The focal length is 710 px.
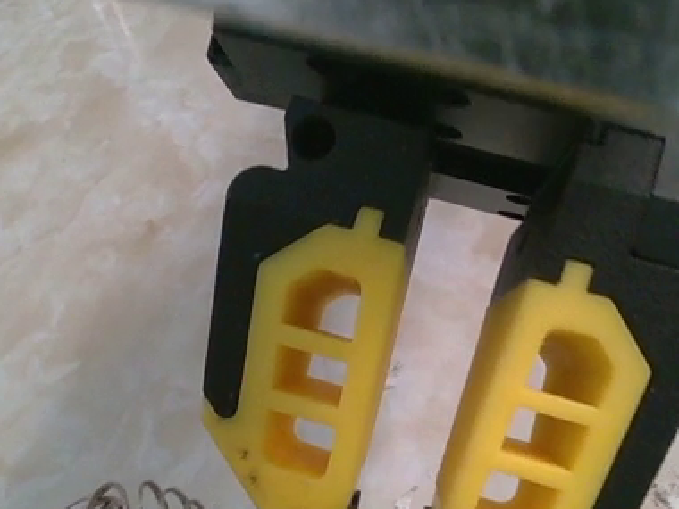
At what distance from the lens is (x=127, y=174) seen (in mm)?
393

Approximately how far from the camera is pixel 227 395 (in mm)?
107

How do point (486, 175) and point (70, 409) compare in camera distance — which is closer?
point (486, 175)

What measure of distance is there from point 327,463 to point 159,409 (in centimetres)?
20.8

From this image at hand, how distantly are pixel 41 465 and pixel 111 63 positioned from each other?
27.4 cm

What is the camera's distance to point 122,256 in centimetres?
35.6

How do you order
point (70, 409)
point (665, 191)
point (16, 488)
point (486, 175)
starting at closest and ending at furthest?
point (665, 191)
point (486, 175)
point (16, 488)
point (70, 409)

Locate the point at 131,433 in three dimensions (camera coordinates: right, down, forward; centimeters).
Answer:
(-8.8, 7.5, 29.2)

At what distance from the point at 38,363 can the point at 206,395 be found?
247 millimetres

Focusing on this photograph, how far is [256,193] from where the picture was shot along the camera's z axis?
0.331 ft

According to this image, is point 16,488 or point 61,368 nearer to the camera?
point 16,488

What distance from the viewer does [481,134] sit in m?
0.11

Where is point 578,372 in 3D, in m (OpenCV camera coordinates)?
(0.036, 0.018, 0.104)

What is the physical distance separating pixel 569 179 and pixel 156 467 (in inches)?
9.27

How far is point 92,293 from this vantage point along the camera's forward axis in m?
0.34

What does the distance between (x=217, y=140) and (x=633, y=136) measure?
33.0cm

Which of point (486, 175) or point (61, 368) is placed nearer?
point (486, 175)

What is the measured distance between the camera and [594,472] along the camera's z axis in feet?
0.32

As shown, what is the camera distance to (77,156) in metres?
0.41

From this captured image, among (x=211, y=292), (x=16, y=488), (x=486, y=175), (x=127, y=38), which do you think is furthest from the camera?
(x=127, y=38)

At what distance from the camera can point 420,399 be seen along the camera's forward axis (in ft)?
0.92

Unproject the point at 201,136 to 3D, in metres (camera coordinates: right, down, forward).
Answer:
(-0.078, -0.066, 0.404)
